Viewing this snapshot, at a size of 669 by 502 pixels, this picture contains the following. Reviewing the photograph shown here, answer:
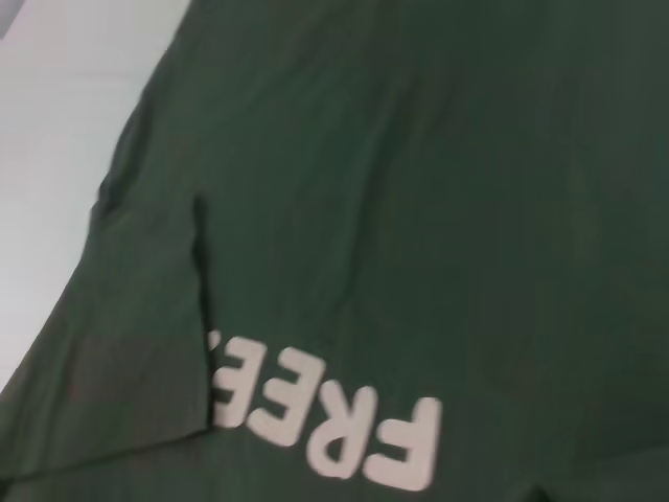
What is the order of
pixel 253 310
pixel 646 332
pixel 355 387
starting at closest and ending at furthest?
pixel 646 332 < pixel 355 387 < pixel 253 310

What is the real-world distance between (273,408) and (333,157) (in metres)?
0.172

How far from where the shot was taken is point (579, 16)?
1.289 feet

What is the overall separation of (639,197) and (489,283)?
0.086m

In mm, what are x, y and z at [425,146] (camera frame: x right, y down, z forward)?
(54, -67, 401)

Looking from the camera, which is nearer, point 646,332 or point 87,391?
point 646,332

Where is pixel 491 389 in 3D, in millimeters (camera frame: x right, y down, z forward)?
(75, 68, 316)

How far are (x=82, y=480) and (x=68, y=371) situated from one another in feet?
0.262

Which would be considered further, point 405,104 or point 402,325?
point 405,104

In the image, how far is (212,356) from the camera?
404 millimetres

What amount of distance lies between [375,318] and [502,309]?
2.83 inches

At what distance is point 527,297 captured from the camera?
0.328 m

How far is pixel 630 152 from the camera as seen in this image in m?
0.339

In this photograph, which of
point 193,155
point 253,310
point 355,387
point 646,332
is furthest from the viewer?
point 193,155

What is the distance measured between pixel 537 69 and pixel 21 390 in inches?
16.25

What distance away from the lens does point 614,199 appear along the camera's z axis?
1.086 ft

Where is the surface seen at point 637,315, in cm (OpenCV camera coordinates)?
(13.9, 2.9, 30.1)

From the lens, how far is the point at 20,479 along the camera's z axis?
42.3cm

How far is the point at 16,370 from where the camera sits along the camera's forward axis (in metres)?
0.474

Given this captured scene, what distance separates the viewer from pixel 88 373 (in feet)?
1.452

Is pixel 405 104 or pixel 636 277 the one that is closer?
pixel 636 277

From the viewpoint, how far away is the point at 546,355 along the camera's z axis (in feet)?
1.021

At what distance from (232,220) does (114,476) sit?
0.182 meters
